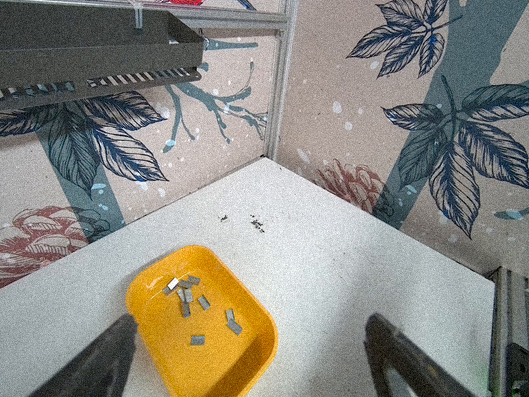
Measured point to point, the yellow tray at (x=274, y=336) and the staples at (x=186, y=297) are 18 cm apart.
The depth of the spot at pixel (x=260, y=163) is 85 cm.
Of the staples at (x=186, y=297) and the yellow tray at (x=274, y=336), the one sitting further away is the staples.
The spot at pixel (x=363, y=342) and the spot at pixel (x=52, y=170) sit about 65 cm from each other.
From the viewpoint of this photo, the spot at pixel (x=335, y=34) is 62 cm away.
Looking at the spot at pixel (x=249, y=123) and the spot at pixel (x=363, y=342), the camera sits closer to the spot at pixel (x=363, y=342).
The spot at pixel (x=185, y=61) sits 37 cm from the camera.
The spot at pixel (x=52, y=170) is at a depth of 42 cm.
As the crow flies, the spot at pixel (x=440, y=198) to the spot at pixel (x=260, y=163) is 53 cm.
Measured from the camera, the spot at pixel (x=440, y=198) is 63 cm away.
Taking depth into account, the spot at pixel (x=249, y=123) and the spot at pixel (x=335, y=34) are 34 cm apart.
